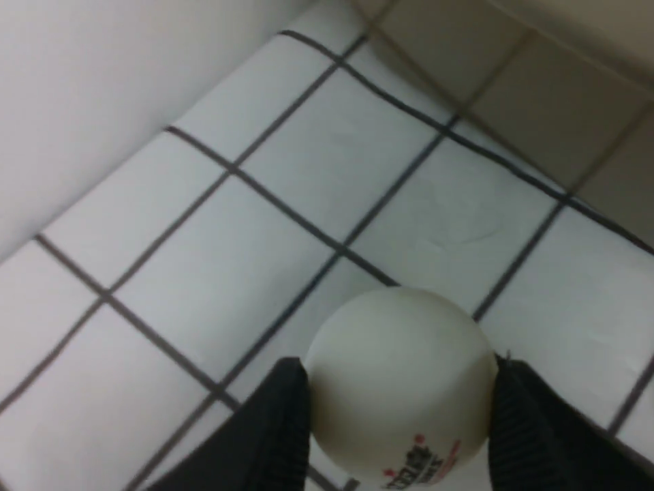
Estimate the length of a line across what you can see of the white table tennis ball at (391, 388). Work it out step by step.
True size: about 3.4 cm
Edge pixels: (312, 397), (493, 378)
Size in the image = sqrt((493 - 312)^2 + (397 - 378)^2) = 182 px
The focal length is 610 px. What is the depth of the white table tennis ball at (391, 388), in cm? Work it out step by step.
Depth = focal length * true size / size in the image = 610 * 3.4 / 182 = 11.4 cm
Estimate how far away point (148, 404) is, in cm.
15.0
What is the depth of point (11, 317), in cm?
16.2
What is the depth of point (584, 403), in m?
0.143
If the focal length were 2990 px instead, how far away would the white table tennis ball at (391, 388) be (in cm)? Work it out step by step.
Depth = focal length * true size / size in the image = 2990 * 3.4 / 182 = 55.9 cm
